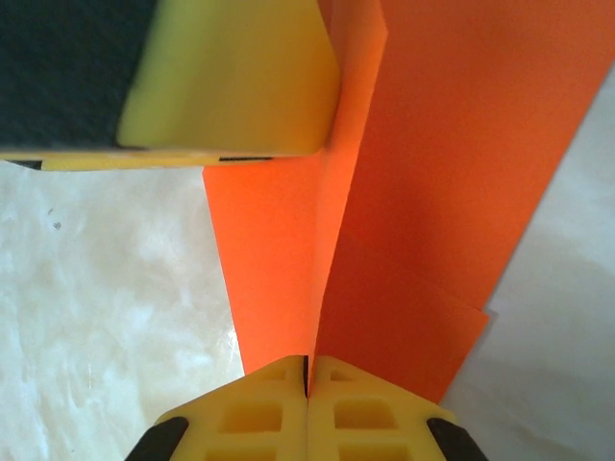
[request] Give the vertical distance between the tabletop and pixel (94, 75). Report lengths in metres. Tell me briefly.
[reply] Its height is 0.080 meters.
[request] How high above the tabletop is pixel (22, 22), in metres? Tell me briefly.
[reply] It's 0.085 meters up.
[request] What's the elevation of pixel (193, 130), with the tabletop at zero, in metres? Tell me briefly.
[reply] Its height is 0.071 meters.
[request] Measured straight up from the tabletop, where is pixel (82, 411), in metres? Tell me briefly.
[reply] It's 0.000 meters up.
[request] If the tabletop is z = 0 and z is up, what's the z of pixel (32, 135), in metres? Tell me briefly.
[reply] Its height is 0.082 meters.
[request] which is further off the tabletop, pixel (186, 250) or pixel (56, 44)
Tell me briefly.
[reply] Pixel (56, 44) is higher.
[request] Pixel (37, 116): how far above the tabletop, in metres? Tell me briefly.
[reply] Its height is 0.082 meters.
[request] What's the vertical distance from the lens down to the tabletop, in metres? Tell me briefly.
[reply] The camera is at 0.100 meters.
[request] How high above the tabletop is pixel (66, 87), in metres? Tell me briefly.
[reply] It's 0.081 meters up.
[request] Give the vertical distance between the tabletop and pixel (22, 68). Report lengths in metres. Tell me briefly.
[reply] It's 0.084 meters up.
